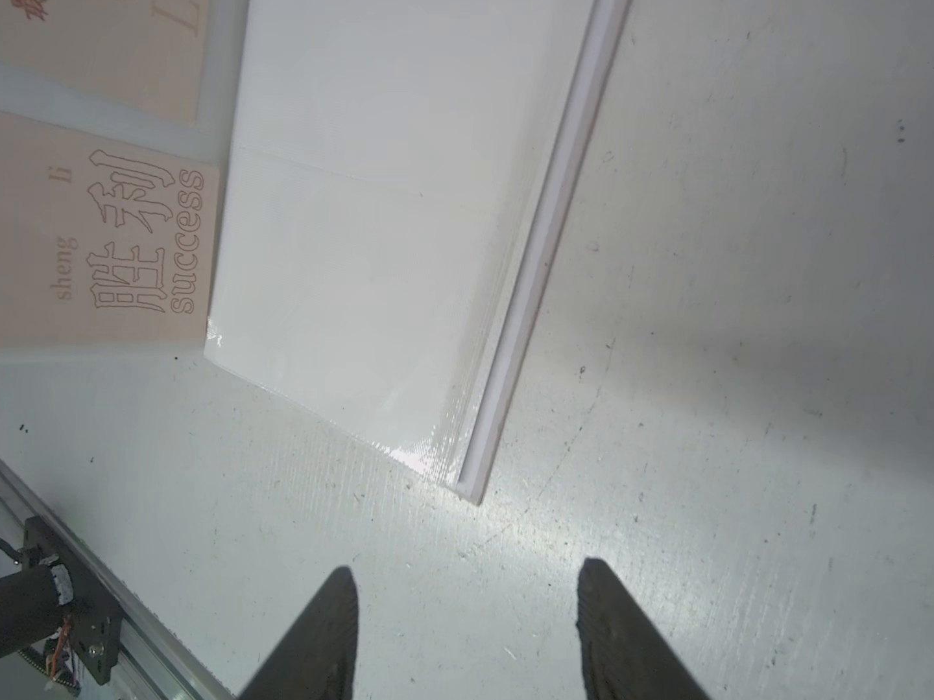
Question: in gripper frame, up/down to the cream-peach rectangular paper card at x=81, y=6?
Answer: 12.4 centimeters up.

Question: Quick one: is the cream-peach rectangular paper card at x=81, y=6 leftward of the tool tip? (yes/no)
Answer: Yes

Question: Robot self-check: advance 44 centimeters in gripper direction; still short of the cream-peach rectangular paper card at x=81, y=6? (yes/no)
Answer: No

